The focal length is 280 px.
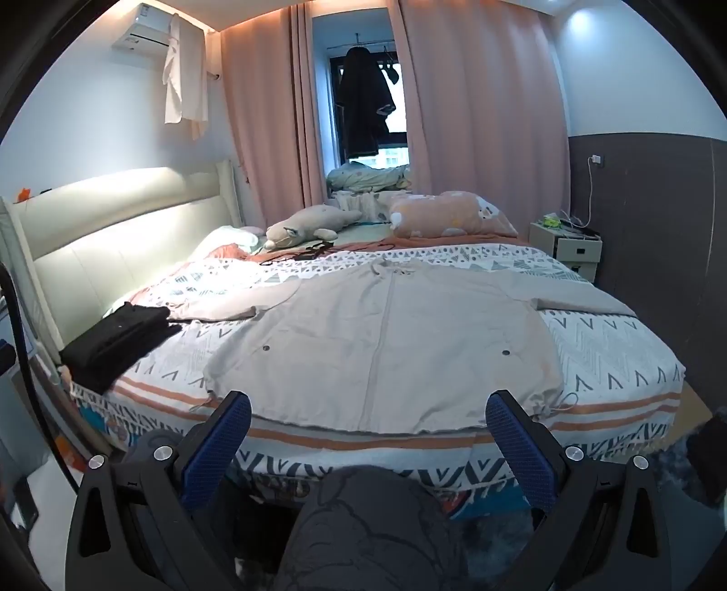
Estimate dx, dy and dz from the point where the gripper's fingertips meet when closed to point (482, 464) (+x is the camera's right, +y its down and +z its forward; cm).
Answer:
(14.6, 15.5, 17.1)

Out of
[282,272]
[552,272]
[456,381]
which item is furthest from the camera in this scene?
[282,272]

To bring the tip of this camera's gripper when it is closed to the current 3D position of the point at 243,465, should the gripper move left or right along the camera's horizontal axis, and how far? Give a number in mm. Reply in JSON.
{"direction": "left", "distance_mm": 191}

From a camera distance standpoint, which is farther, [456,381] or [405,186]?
[405,186]

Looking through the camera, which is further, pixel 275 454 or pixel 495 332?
pixel 495 332

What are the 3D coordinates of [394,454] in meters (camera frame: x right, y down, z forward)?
(0.034, 0.177, 0.322)

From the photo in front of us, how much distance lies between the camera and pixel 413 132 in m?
1.601

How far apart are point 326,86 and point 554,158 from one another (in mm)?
2103

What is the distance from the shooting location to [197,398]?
16.79 inches

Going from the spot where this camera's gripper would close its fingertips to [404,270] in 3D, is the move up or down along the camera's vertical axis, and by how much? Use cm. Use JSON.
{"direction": "up", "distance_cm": 18.2}

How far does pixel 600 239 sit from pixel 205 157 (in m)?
2.888

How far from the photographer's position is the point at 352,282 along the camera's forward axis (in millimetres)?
869

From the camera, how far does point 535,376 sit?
1.259 ft

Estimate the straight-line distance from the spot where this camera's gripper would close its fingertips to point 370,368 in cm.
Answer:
34.6

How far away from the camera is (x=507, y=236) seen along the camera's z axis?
4.210 feet

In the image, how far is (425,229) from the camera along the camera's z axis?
1.331 metres

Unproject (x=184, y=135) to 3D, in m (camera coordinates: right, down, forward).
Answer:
(-1.286, -1.259, 1.355)

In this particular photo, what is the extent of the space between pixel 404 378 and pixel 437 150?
5.834ft

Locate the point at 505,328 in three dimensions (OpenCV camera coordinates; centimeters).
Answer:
(28.8, 3.1, 53.6)

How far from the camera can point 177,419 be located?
0.408 m

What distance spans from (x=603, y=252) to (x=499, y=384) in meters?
1.799

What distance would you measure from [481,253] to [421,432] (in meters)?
0.871

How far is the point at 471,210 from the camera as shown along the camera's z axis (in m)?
1.297

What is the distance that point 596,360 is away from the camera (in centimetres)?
41.5

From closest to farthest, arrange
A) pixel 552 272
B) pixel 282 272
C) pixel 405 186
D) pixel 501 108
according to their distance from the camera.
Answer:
pixel 552 272 → pixel 282 272 → pixel 501 108 → pixel 405 186

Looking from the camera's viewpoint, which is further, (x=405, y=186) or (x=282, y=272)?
(x=405, y=186)

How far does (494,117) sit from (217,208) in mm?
2085
